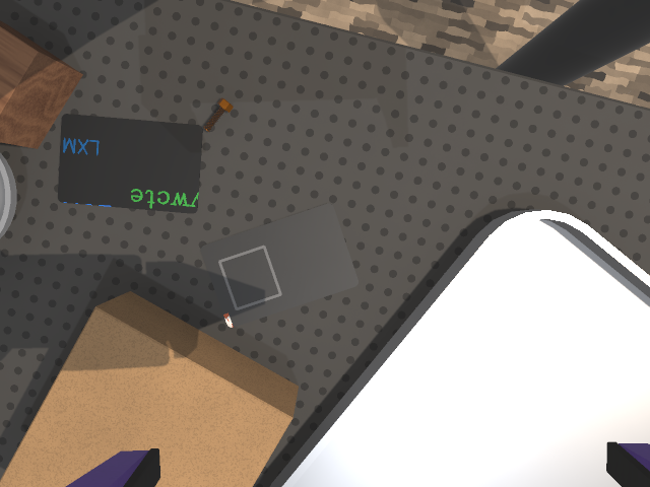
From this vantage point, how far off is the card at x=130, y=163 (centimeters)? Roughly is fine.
34cm
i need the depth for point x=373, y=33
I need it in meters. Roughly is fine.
1.20m
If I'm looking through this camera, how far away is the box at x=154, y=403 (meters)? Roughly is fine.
0.30m
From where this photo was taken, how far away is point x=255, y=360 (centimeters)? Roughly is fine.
35cm
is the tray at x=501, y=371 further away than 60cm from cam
no
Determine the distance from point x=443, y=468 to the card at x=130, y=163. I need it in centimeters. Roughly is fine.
27cm
